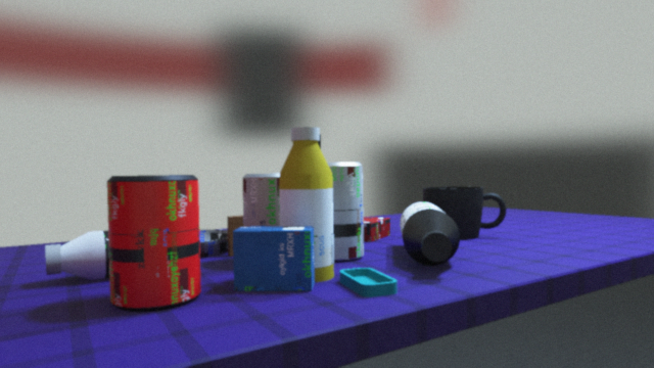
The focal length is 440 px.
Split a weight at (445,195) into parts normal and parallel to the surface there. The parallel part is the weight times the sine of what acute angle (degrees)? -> 89
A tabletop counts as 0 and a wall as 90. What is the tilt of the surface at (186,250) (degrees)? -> 90
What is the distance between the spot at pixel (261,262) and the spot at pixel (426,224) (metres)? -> 0.189
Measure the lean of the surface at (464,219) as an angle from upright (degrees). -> 7
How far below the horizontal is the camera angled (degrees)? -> 1
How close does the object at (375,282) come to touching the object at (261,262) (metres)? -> 0.026
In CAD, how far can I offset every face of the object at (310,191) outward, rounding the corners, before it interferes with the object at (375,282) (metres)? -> 0.013
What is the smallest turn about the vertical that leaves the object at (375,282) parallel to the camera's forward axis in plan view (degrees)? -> 20
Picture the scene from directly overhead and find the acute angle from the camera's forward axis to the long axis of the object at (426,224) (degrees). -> 8
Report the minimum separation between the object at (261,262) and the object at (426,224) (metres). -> 0.111
